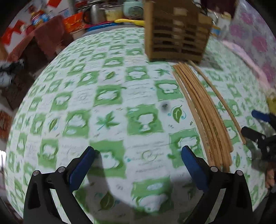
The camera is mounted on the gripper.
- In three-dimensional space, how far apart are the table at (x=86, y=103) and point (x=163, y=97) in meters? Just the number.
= 0.115
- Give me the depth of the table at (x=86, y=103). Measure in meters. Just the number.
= 0.145
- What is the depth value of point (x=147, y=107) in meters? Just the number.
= 0.142
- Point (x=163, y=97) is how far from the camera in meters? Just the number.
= 0.152
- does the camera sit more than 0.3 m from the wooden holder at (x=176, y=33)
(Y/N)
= N.
